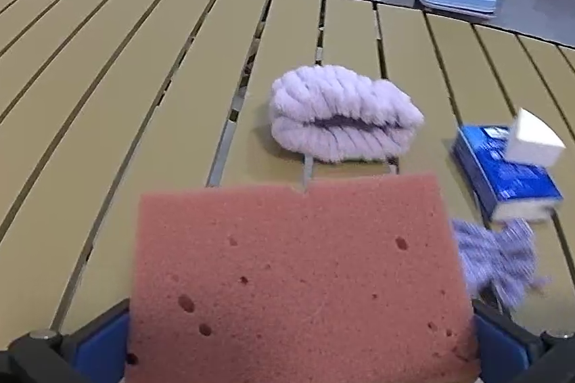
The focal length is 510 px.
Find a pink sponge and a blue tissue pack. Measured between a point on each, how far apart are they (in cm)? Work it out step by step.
Pink sponge: pixel (274, 300), depth ≈ 13.3 cm
Blue tissue pack: pixel (508, 190), depth ≈ 31.2 cm
Difference in the image plane ≈ 14.3 cm
Depth difference = 31.2 - 13.3 = 17.9 cm
Total distance = √(difference in the image plane² + depth difference²) = √(14.3² + 17.9²) = 22.9 cm
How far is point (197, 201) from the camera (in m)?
0.148
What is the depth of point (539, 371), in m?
0.082
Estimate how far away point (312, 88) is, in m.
0.318
